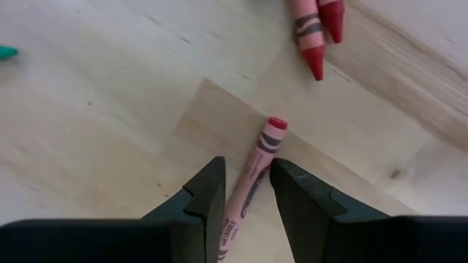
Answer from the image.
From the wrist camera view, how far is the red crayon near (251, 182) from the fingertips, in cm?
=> 0.6 cm.
